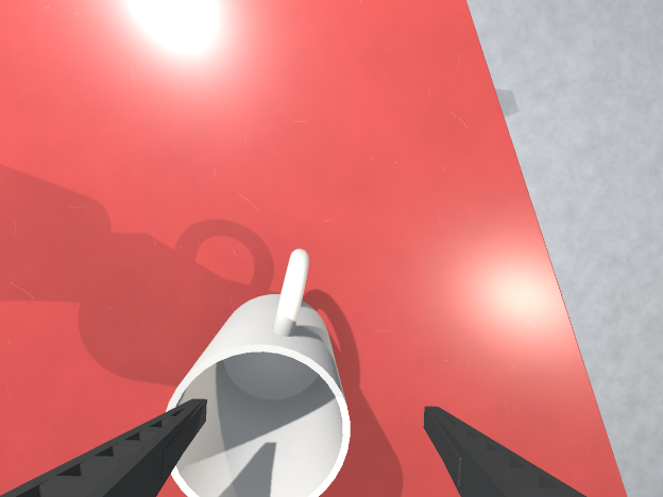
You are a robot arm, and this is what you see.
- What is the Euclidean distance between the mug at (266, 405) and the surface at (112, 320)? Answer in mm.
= 115
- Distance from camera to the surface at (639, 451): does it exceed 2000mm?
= no
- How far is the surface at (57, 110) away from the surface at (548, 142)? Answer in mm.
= 1375
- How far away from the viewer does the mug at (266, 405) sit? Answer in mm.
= 229
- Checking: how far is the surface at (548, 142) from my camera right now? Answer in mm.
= 1198
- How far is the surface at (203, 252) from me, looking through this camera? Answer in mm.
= 229
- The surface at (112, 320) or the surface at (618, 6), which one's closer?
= surface at (112, 320)
